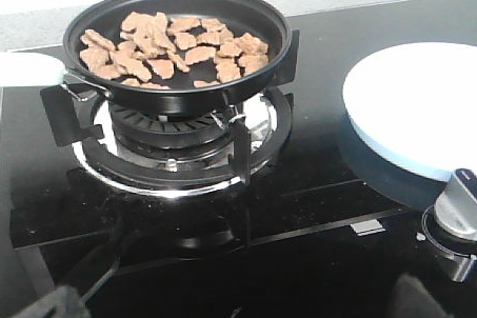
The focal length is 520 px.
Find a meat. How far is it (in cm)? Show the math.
Position in the image: (200, 53)
Edge pixels: (184, 57), (216, 49)
Apparent size = √((216 − 184)² + (57 − 49)²) = 33 px
Physical size ≈ 2.5 cm
Distance from the camera = focal length × physical size / apparent size = 520 × 2.5 / 33 = 39.4 cm
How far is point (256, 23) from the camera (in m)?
0.419
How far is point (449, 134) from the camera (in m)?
0.433
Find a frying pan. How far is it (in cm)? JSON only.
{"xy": [244, 13], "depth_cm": 42.6}
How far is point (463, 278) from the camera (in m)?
0.333
